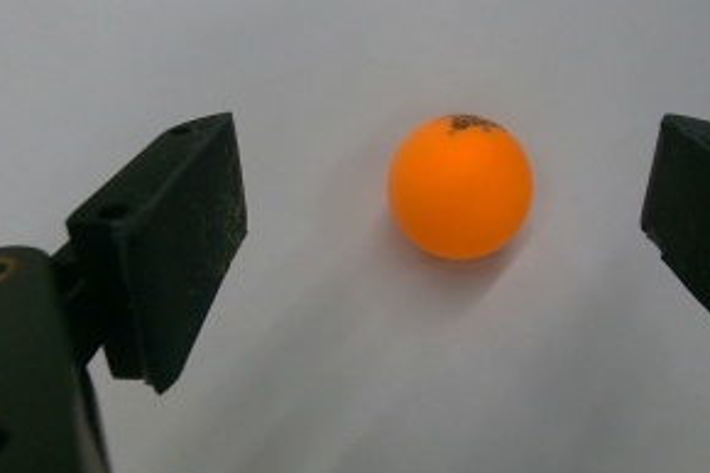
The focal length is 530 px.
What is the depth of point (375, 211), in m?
0.166
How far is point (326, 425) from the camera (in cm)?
14.0
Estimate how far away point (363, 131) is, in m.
0.177
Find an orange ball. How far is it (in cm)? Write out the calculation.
Position in the image: (459, 187)
Edge pixels: (460, 116), (460, 261)
Apparent size = 261 - 116 = 145 px
Physical size ~ 3.8 cm
Distance = focal length * physical size / apparent size = 530 * 3.8 / 145 = 13.9 cm
